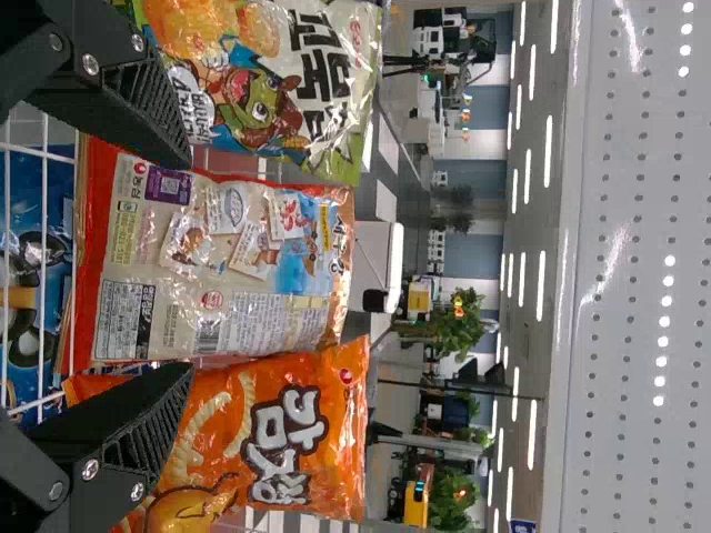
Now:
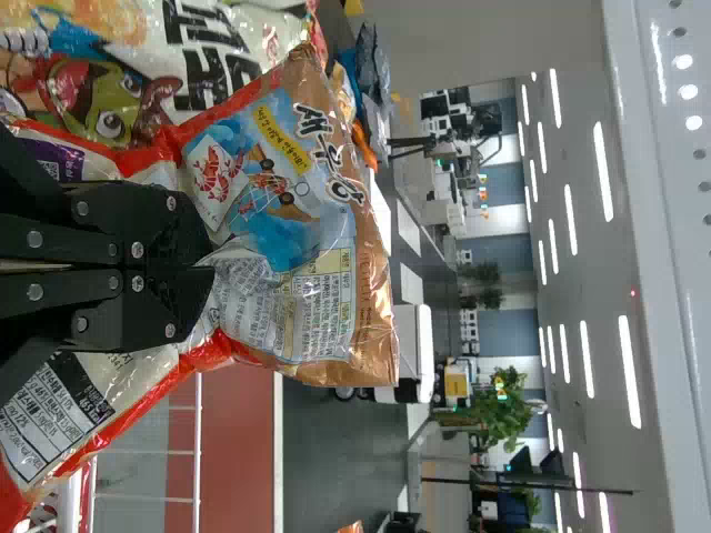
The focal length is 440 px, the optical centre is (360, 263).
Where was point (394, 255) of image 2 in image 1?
[372, 171]
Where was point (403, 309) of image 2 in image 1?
[378, 226]
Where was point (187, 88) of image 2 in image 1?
[304, 82]
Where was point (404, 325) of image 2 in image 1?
[378, 241]
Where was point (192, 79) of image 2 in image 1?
[307, 75]
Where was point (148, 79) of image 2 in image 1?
[281, 78]
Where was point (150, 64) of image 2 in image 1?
[282, 68]
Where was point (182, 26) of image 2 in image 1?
[300, 34]
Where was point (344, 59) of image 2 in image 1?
out of view
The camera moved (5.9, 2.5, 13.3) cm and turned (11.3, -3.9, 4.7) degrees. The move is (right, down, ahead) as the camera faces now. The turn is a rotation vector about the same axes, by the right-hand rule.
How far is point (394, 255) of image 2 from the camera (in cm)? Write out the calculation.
Same point in image 1: (372, 171)
Lens distortion: small
Corrected for the turn = (372, 171) rotated by (-11.3, 3.9, -4.7) degrees = (398, 257)
Shift in x = 398 - 394 = 4 px, too small to triangulate
Depth: about 530.3 cm
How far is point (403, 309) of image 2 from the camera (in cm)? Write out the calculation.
Same point in image 1: (378, 226)
Lens distortion: small
Corrected for the turn = (378, 226) rotated by (-11.3, 3.9, -4.7) degrees = (409, 310)
Shift in x = 409 - 403 = 6 px, too small to triangulate
Depth: about 325.1 cm
